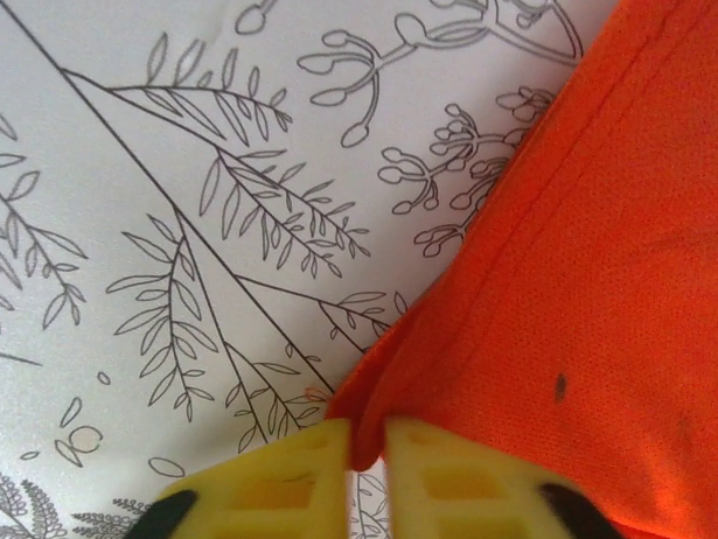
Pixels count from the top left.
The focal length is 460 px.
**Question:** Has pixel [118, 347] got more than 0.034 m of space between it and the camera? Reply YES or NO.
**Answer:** YES

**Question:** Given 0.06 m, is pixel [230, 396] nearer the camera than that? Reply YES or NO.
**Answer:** NO

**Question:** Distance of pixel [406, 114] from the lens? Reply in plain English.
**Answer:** Roughly 0.080 m from the viewpoint.

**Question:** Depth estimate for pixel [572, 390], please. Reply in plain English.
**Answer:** It's about 0.109 m away.

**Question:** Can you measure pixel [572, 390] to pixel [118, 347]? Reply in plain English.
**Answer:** Roughly 0.100 m.

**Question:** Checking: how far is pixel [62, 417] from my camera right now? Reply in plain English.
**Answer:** The depth is 0.083 m.

